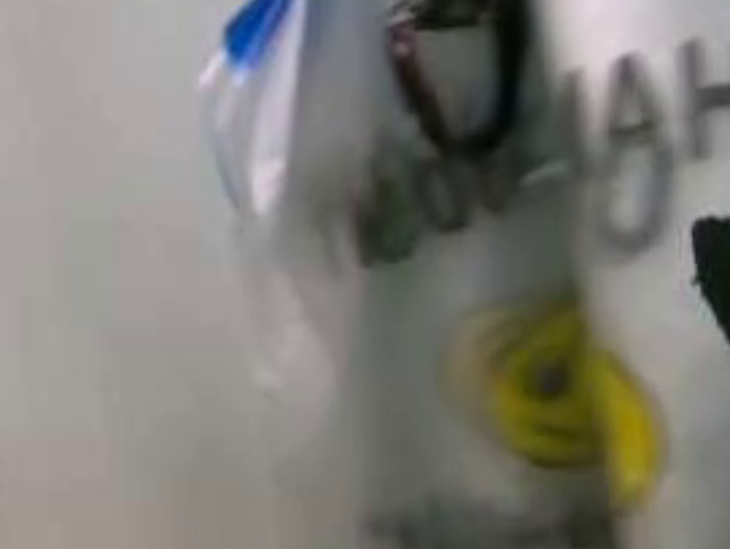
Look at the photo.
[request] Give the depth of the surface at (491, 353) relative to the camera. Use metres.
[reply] 0.422
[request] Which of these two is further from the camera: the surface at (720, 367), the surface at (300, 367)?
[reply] surface at (300, 367)
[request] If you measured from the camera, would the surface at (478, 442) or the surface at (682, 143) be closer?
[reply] surface at (682, 143)
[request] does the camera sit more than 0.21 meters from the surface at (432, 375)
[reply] yes
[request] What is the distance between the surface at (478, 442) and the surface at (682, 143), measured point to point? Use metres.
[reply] 0.170
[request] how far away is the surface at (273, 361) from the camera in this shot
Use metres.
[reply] 0.472
